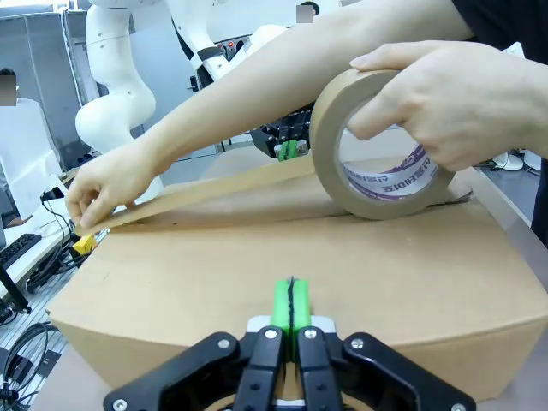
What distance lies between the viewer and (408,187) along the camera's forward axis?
0.225 metres

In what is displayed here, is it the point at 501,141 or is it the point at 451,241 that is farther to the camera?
the point at 451,241

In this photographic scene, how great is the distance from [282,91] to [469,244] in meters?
0.199

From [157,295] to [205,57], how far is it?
0.492 metres

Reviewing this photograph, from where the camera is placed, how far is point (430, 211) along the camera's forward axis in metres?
0.225

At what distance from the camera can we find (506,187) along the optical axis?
1.931 m

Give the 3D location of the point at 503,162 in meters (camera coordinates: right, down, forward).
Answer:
(2.087, -0.460, 2.210)

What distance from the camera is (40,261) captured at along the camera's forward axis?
70.2 centimetres

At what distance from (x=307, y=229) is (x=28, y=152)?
43.84 inches

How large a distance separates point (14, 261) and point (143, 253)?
810 millimetres

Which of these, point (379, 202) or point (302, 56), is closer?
point (379, 202)

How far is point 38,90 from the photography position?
2356mm

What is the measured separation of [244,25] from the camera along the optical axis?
3290 millimetres

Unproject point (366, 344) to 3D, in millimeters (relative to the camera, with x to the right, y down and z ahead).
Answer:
(32, 45, 95)

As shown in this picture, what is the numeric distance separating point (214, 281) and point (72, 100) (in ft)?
12.693

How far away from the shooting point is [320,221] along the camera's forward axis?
236 millimetres

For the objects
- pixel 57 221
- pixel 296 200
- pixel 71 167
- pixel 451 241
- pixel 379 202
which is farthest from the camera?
pixel 71 167

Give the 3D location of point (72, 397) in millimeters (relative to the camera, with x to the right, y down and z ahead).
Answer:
(-208, 191, 224)

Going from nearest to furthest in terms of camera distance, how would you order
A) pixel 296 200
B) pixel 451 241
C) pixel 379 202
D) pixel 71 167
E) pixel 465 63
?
pixel 465 63, pixel 451 241, pixel 379 202, pixel 296 200, pixel 71 167

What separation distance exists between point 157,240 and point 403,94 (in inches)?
8.94

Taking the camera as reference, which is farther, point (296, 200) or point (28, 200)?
point (28, 200)

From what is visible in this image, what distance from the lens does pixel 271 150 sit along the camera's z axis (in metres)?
0.381

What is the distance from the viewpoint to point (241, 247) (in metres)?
0.221
